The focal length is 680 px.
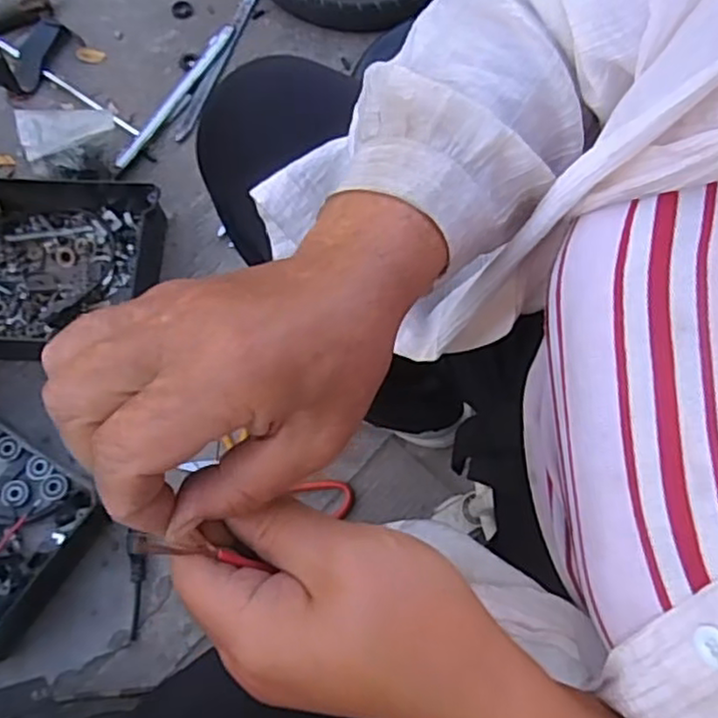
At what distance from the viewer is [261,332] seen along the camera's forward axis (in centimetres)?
21.3

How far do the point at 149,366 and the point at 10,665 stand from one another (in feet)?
2.364

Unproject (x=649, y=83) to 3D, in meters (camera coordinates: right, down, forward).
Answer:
(0.118, -0.111, 0.269)

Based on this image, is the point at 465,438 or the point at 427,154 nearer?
the point at 427,154

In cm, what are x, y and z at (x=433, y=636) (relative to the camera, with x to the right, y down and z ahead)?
(2.4, 8.8, 22.0)

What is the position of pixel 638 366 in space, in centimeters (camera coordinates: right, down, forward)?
(10.4, 0.3, 25.0)

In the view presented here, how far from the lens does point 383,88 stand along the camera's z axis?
0.965 feet

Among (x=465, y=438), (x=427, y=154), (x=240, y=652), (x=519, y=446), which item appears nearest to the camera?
(x=240, y=652)

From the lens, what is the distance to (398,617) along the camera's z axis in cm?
22.1

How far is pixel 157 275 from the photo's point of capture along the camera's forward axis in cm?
90.4

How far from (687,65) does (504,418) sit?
0.231 meters

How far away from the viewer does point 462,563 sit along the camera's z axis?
0.429 meters

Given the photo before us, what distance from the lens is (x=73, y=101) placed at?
1.000 m

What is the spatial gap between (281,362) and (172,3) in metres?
1.025

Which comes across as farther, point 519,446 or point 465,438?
point 465,438

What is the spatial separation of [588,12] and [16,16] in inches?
40.06

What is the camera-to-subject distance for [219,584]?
234mm

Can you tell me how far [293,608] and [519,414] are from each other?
0.746 ft

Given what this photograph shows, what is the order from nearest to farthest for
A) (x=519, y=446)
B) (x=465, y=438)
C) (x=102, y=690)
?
(x=519, y=446)
(x=465, y=438)
(x=102, y=690)

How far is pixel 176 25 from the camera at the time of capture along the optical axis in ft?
3.375

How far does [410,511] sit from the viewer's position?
800mm

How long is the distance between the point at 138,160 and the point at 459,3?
737 millimetres

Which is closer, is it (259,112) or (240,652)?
(240,652)
